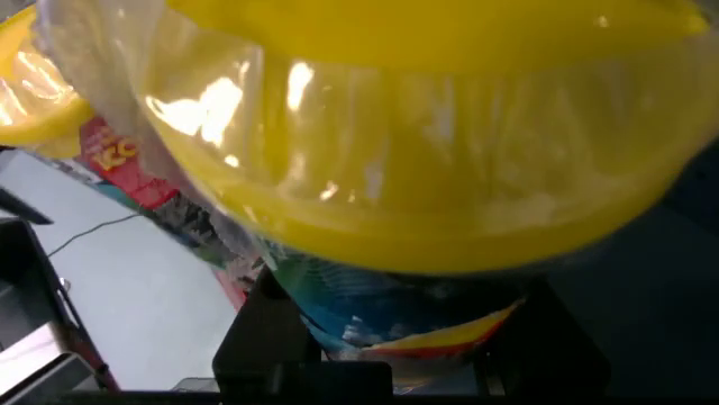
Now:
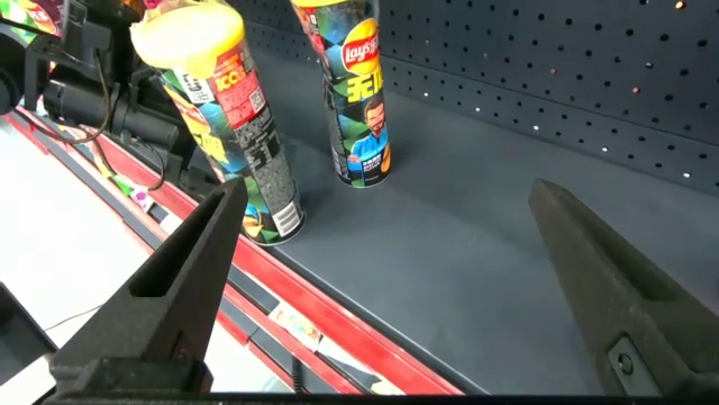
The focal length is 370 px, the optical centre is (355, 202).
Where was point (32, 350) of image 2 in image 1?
[41, 312]
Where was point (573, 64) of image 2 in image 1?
out of view
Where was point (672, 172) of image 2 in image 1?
out of view
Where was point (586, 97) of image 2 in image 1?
out of view
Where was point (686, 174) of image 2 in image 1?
out of view
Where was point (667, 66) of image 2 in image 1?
out of view
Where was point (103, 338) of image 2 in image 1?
on the gripper
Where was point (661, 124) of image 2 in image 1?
out of view
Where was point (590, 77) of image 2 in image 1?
out of view
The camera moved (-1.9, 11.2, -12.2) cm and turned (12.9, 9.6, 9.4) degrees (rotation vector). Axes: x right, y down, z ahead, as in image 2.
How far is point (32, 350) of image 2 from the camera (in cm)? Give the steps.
Same point in image 1: (41, 312)
Lens distortion: small
Corrected for the turn = (41, 312) rotated by (-12.9, -9.6, -9.4) degrees = (-102, 521)
Disparity in y = 521 - 350 = 171 px
Pixels from centre = 521 - 202 = 319 px
Depth = (focal length · move down - pixels from centre · move ahead) / disparity = (370 · 11.2 - 319 · (-12.2)) / 171 = (4144 - (-3891.8)) / 171 = 8035.8 / 171 = 47.0 cm
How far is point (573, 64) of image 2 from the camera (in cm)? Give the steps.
Same point in image 1: out of view, so can't triangulate
Depth by eye ≈ 35.9 cm
